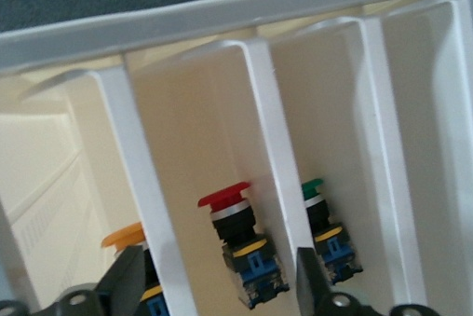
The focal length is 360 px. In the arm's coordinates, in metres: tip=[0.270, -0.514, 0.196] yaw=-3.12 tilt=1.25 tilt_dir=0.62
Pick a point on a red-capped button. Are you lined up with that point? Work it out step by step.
Red-capped button: pixel (226, 197)
Going straight down, the gripper lands at: (218, 274)
Error right in the picture ~ -0.073 m (as if seen from straight overhead; perspective puts the point's pixel right of the landing spot)
Error up in the picture ~ -0.031 m (as if seen from straight overhead; perspective puts the point's pixel above the landing spot)
Picture right, in the arm's axes = (cos(yaw), sin(yaw)) = (cos(-3.12), sin(-3.12)) = (-1.000, -0.022)
Picture up, in the arm's axes = (-sin(yaw), cos(yaw)) = (0.022, -1.000)
Move = error right * picture right + error up * picture up = -0.073 * (-1.000, -0.022) + (-0.031) * (0.022, -1.000) = (0.072, 0.033) m
Target = tip + move = (0.270, -0.514) + (0.072, 0.033) = (0.342, -0.481) m
Length of the move = sqrt(0.072**2 + 0.033**2) = 0.079 m
Lined up (within 0.02 m)? 0.079 >= 0.02, so no
